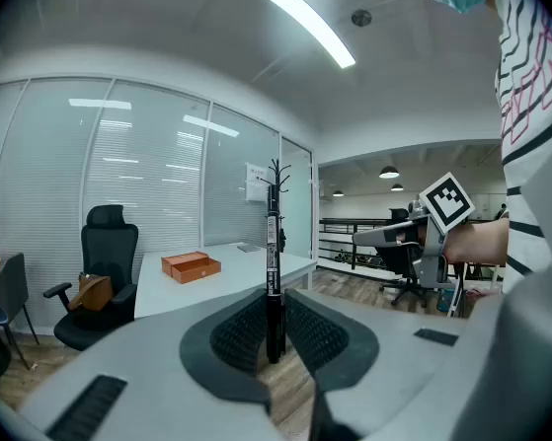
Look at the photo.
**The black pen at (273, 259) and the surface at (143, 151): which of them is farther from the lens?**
The surface at (143, 151)

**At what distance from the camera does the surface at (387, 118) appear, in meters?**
1.98 meters

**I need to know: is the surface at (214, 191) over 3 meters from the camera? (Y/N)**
N

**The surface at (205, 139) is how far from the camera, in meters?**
1.41 meters

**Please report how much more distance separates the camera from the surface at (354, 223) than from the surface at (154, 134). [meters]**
1.56 meters

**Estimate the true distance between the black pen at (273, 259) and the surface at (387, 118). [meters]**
3.30 meters

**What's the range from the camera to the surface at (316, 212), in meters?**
2.93 meters

